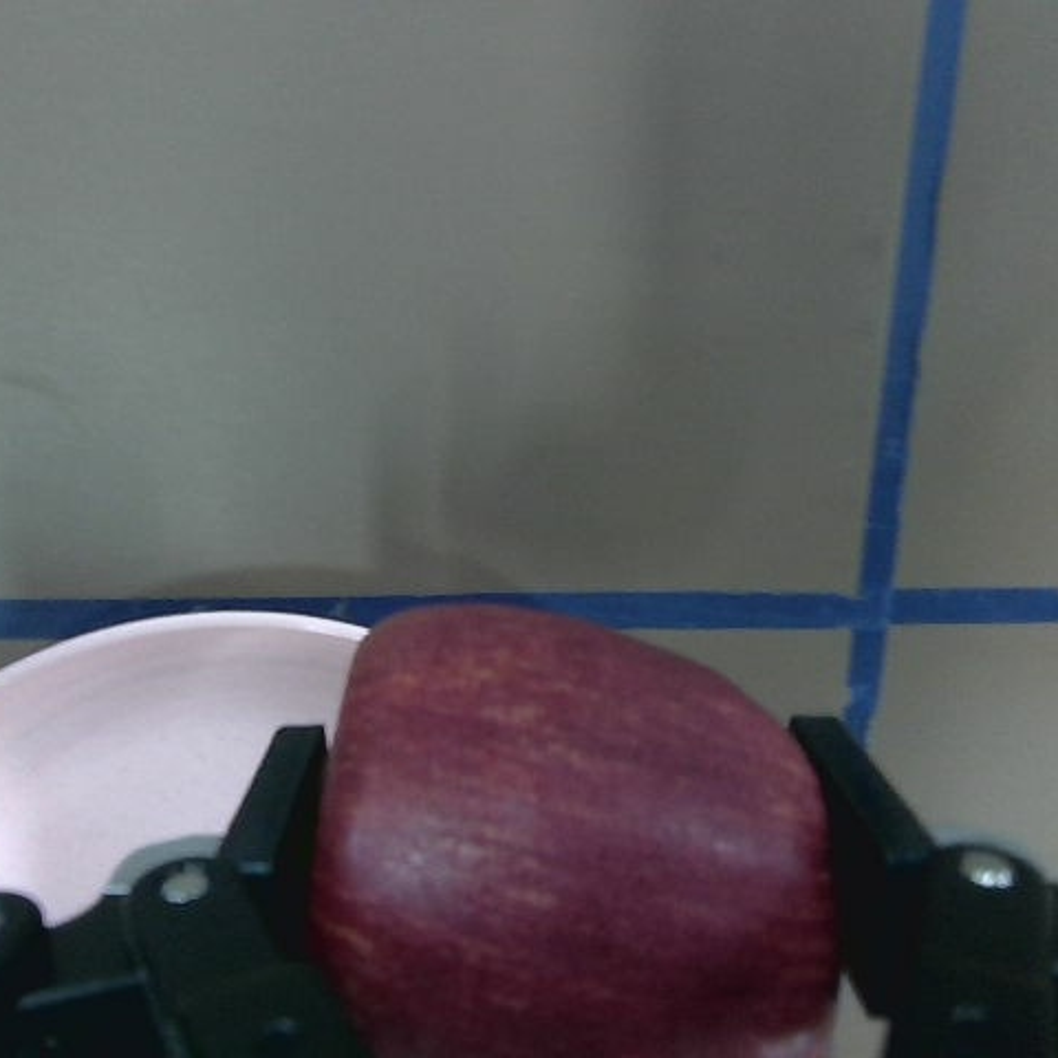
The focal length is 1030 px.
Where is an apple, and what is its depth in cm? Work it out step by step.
Pixel: (574, 860)
Edges: (320, 830), (825, 830)
Size in the image = 825 - 320 = 505 px
Actual size ≈ 6.3 cm
Distance = focal length × actual size / size in the image = 1030 × 6.3 / 505 = 12.8 cm
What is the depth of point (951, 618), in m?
0.274
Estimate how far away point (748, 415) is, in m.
0.256
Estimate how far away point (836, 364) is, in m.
0.256
